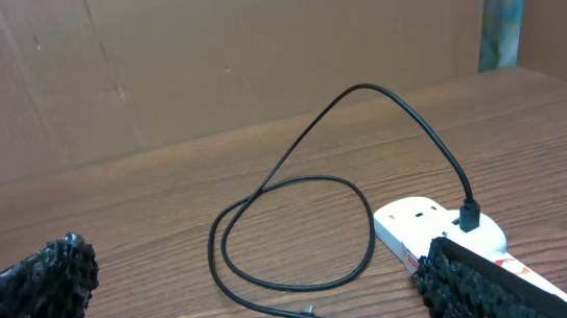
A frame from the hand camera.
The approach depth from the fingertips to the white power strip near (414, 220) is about 17.7 centimeters.
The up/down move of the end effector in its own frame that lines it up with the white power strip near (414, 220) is 13.5 centimeters down.
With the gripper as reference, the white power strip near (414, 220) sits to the right.
